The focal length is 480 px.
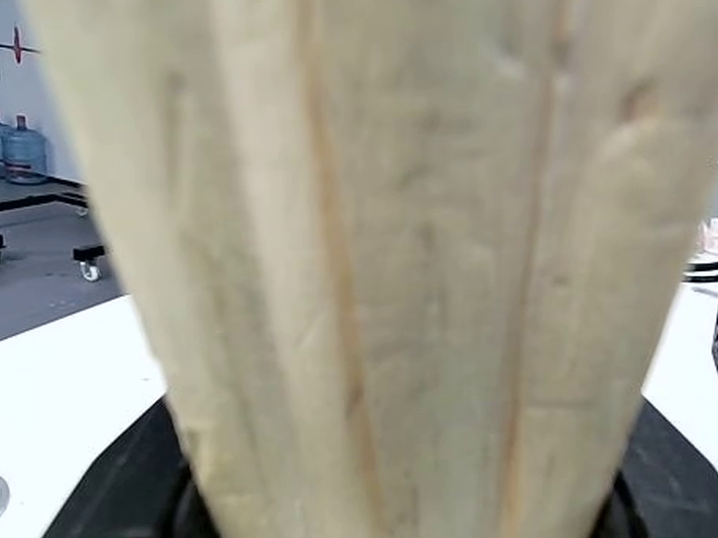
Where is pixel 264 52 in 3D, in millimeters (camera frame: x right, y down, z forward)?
(-7, -16, 38)

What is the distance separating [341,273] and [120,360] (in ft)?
1.378

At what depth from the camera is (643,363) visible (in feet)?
0.149

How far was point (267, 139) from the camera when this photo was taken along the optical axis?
0.131 ft

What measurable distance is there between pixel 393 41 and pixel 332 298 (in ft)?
0.073

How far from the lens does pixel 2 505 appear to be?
0.885ft

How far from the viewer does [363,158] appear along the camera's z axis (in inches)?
1.55

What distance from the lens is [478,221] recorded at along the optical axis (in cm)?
4.0

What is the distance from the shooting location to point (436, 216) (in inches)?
1.59

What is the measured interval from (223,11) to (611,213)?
3.4 cm

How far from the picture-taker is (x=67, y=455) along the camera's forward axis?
0.308 meters

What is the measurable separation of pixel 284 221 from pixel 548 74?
24 mm

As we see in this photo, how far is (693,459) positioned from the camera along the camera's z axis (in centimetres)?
5.6

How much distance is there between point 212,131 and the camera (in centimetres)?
4.0

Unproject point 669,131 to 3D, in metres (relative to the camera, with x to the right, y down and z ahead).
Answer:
(0.025, -0.011, 0.036)

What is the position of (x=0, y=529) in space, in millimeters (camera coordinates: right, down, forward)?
(-177, 130, 256)
